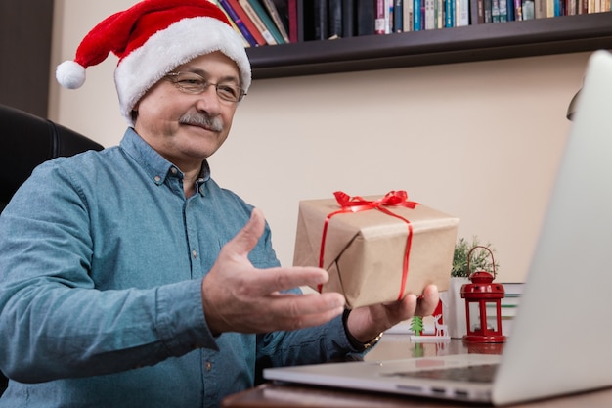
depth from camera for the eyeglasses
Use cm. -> 183
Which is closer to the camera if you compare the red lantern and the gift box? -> gift box
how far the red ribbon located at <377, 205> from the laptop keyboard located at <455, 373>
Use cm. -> 31
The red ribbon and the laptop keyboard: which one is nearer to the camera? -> laptop keyboard
